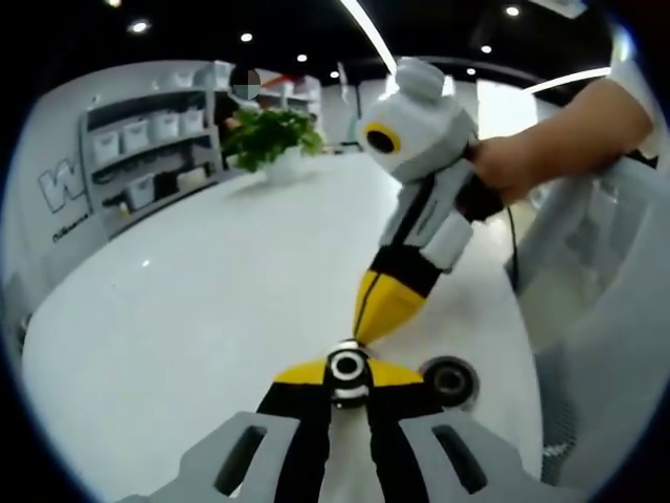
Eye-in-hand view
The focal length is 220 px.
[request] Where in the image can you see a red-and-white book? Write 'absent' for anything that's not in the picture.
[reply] absent
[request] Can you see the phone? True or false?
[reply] False
